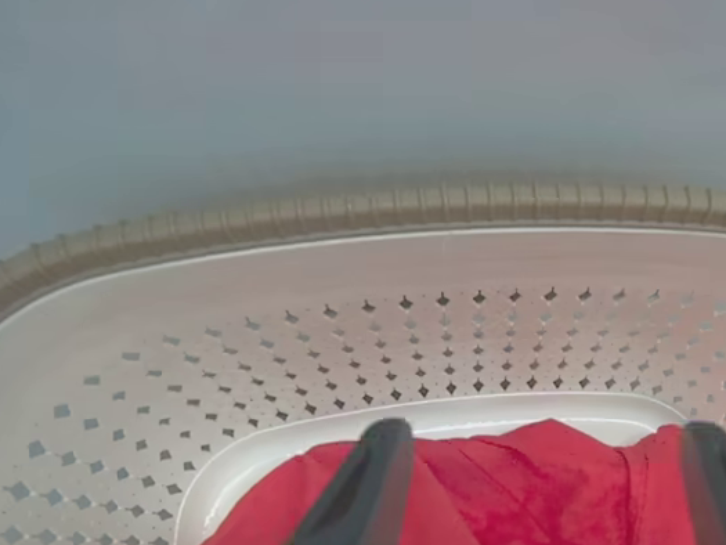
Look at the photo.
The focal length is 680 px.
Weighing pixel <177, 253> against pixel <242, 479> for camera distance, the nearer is pixel <177, 253>.
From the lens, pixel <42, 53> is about 14.6 centimetres away.
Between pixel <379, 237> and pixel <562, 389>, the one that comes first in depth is pixel <379, 237>.
